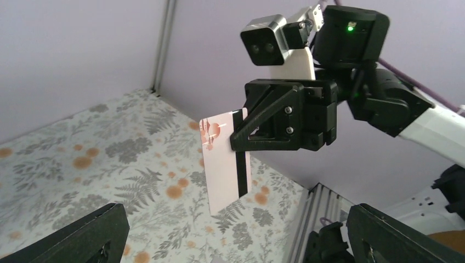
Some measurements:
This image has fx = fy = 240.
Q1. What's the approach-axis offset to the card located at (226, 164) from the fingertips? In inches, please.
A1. 4 inches

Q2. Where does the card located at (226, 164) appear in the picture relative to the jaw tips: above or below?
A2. above

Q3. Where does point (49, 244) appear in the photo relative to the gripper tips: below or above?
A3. below

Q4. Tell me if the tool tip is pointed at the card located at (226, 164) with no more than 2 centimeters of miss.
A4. no

